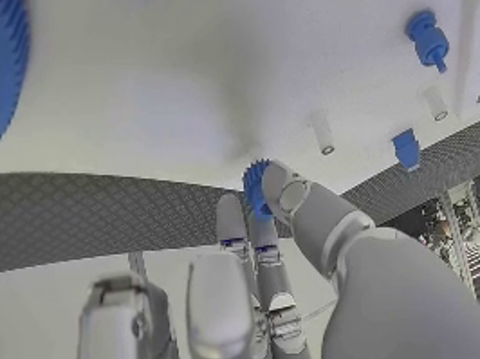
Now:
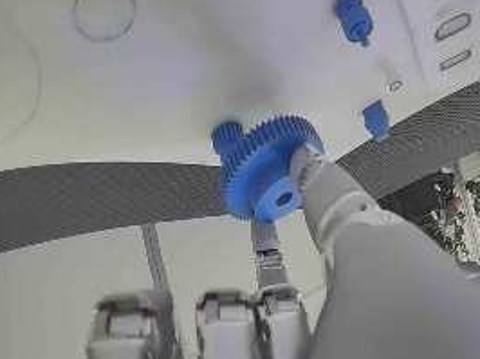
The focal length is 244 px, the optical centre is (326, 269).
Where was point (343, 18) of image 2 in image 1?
[419, 39]
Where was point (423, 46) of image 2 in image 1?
[471, 77]
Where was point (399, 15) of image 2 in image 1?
[460, 44]
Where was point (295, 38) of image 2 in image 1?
[358, 51]
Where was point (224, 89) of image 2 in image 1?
[266, 99]
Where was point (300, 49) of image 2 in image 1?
[359, 65]
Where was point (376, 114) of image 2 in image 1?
[408, 142]
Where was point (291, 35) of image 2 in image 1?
[355, 46]
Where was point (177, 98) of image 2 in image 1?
[208, 103]
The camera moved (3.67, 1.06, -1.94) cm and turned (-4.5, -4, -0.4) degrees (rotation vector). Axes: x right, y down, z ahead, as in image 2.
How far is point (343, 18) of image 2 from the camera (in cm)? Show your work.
Same point in image 1: (419, 39)
Lens distortion: too large to triangulate
Depth: about 9.1 cm
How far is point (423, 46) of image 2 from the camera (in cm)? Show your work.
Same point in image 1: (471, 77)
Lens distortion: too large to triangulate
Depth: about 12.1 cm
